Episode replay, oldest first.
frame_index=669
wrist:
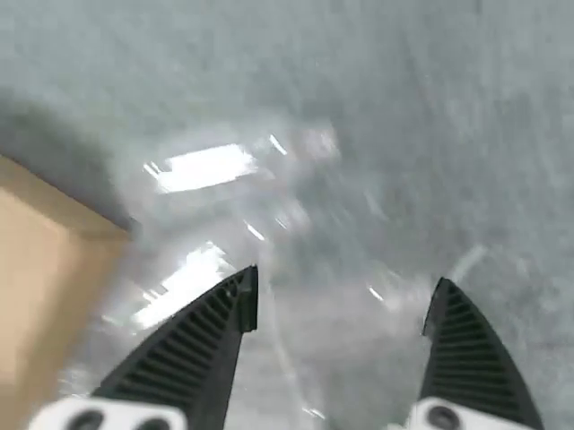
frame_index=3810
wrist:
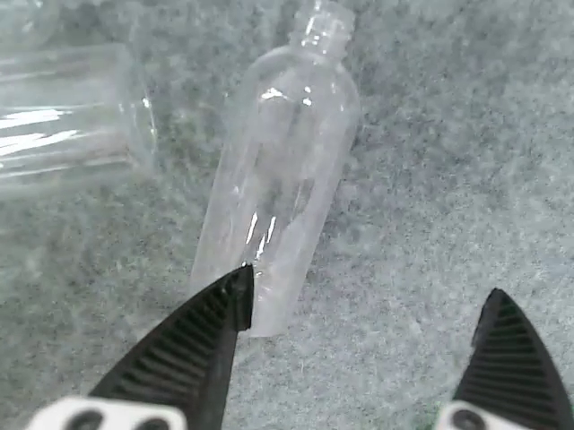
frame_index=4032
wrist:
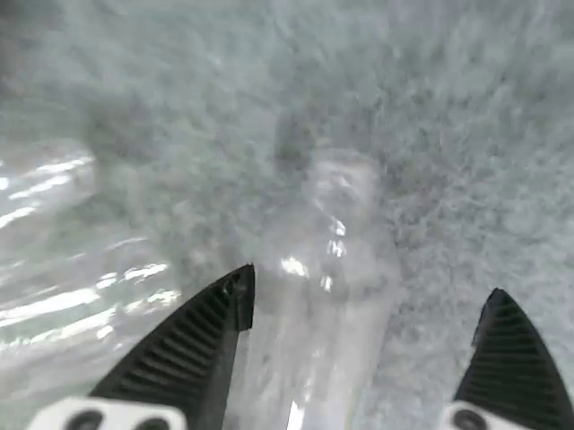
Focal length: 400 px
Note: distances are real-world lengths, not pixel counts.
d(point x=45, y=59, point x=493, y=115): 13.9 cm
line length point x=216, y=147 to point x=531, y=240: 11.4 cm
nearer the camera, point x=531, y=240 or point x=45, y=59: point x=45, y=59
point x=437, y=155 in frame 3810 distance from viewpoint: 17.6 cm
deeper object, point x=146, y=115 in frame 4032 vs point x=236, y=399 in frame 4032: point x=236, y=399 in frame 4032
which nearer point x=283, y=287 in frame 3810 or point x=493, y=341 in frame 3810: point x=493, y=341 in frame 3810
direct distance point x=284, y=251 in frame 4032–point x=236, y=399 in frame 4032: 7.4 cm
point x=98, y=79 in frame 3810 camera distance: 14.5 cm
